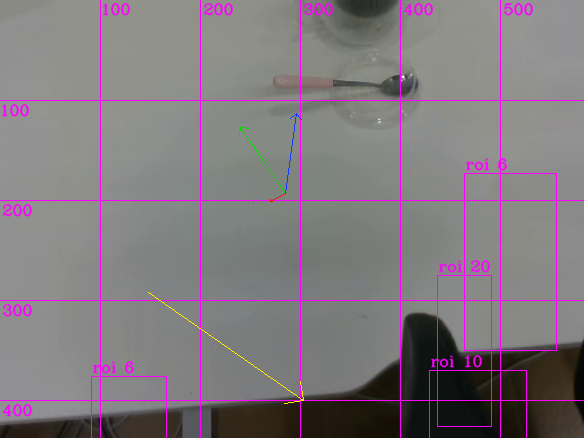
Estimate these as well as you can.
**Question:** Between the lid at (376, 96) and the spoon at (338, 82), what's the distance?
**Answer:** ~4.2cm

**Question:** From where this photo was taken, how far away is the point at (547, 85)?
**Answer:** ~56.4cm

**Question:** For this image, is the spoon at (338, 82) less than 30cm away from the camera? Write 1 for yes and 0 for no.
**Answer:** 0

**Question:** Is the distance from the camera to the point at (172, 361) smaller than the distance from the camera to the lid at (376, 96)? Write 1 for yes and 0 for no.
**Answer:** 1

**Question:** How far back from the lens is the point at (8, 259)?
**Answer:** ~51.0cm

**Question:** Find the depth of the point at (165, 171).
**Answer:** ~54.1cm

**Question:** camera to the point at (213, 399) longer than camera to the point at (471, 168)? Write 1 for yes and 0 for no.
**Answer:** 0

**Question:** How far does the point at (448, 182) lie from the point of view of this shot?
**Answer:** ~52.5cm

